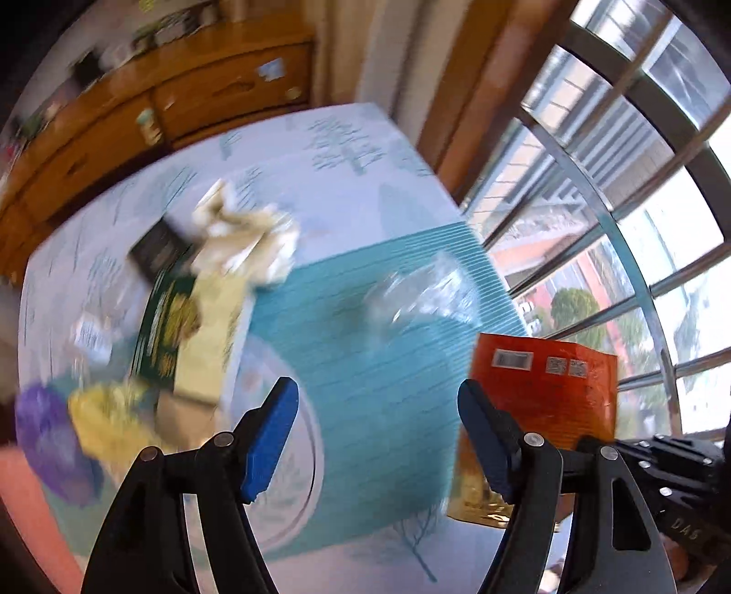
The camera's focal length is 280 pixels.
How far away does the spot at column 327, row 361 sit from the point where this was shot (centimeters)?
20.5 cm.

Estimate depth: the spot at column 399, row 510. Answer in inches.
6.9 in.

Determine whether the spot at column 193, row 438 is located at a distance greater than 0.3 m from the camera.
No.

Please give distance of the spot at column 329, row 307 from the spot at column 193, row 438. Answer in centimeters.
14.3 cm.

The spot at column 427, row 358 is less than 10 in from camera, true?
Yes.

